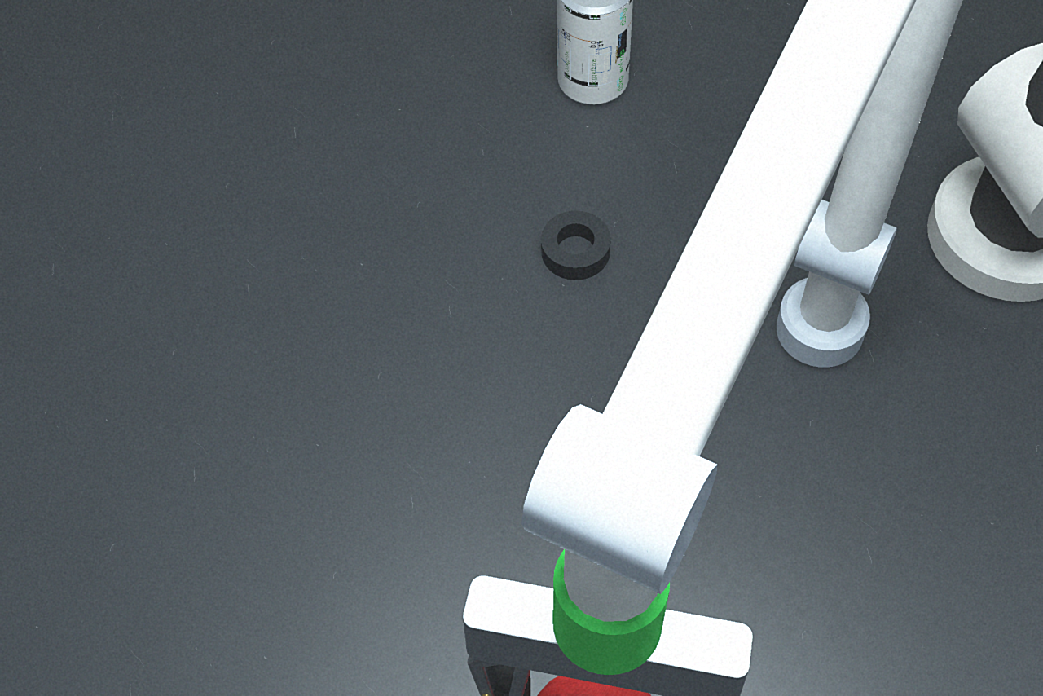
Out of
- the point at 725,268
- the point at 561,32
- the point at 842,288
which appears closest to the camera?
the point at 725,268

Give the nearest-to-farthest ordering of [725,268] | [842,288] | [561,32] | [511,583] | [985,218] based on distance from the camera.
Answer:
1. [725,268]
2. [511,583]
3. [842,288]
4. [985,218]
5. [561,32]

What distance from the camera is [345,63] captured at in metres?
1.275

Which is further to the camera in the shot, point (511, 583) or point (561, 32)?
point (561, 32)

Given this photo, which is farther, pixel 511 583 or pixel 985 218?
pixel 985 218

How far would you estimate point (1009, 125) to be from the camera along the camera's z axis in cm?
101.3

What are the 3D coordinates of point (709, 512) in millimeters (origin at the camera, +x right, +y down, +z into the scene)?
(144, 126, 1028)

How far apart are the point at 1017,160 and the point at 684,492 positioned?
63.1 cm

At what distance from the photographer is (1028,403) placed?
106.8 cm

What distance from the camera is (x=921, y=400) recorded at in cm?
107.2

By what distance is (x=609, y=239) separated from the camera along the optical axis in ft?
3.735

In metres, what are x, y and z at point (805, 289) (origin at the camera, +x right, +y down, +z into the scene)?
(0.224, -0.046, 1.056)

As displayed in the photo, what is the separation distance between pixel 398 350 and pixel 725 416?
0.273 metres

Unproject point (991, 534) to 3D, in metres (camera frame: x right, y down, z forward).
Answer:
(0.355, 0.141, 1.012)

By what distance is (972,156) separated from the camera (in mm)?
1196

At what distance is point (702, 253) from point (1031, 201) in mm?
568

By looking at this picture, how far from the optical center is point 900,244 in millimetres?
1150

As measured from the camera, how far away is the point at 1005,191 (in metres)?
1.037

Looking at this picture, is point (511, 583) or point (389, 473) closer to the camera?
point (511, 583)

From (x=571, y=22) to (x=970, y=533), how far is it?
1.750 feet

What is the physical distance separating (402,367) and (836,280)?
35.5 cm

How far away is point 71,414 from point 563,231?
0.435 metres

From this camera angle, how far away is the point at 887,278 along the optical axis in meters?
1.132
